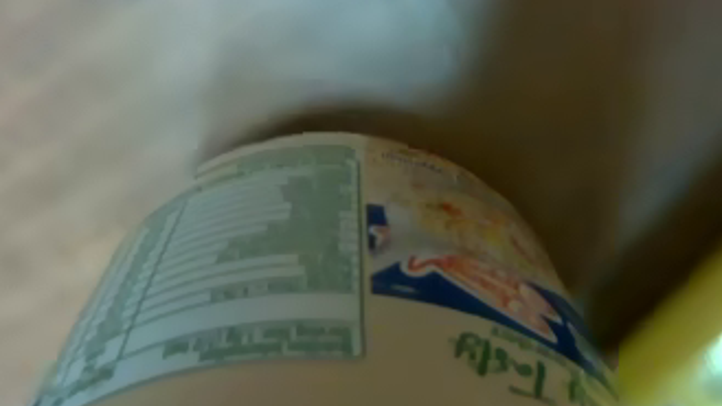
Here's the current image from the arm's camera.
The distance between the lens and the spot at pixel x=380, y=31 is 0.100 m.
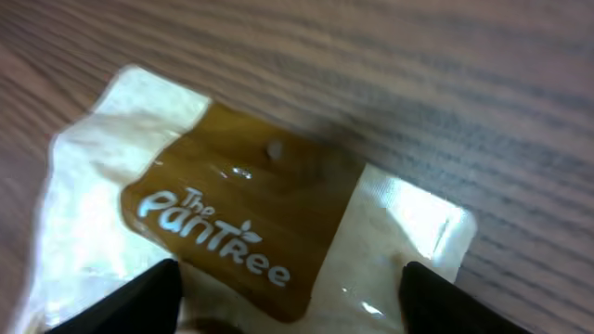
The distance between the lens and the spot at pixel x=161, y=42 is 0.138 m.
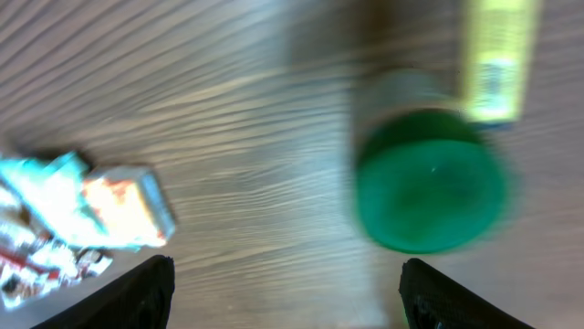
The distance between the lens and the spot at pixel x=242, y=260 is 0.310 m.
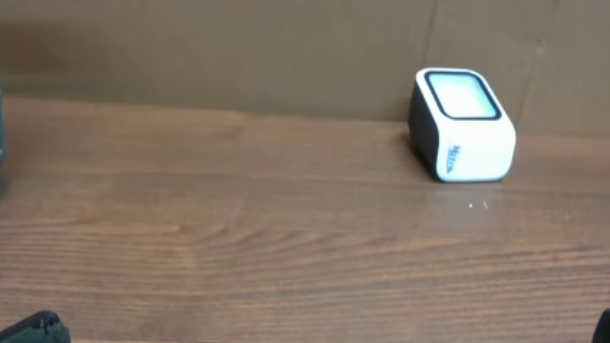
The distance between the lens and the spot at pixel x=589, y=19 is 0.570 m.
